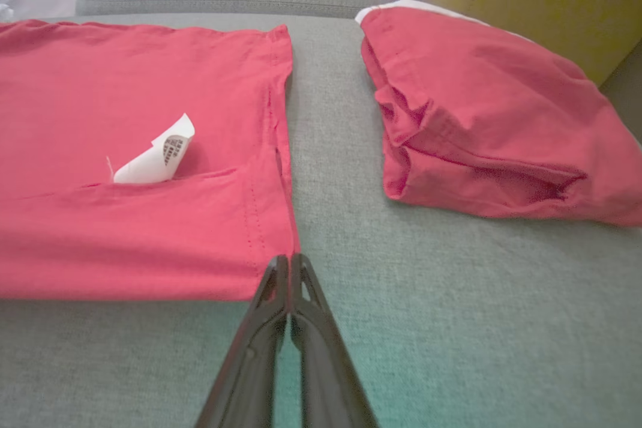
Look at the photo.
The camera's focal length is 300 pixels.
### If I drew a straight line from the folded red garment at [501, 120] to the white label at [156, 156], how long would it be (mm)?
The folded red garment at [501, 120] and the white label at [156, 156] are 175 mm apart.

